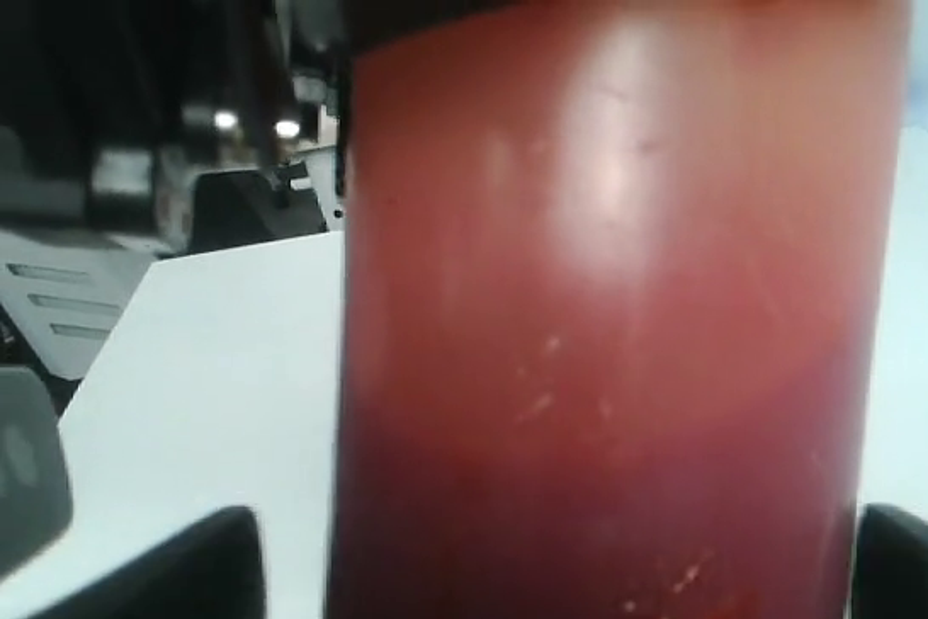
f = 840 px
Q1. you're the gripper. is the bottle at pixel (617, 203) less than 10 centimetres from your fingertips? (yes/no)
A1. yes

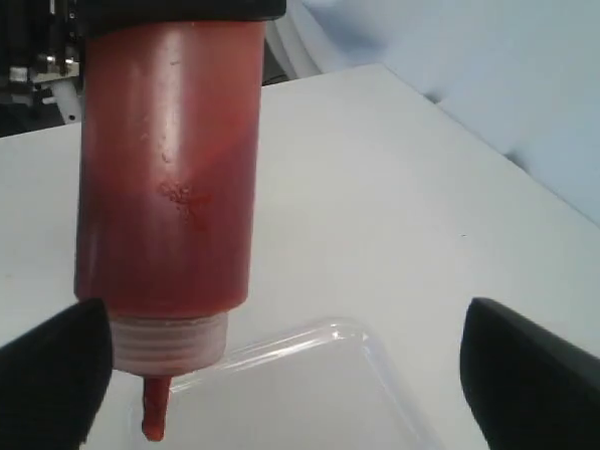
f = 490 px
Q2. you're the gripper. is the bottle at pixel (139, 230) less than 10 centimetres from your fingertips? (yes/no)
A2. yes

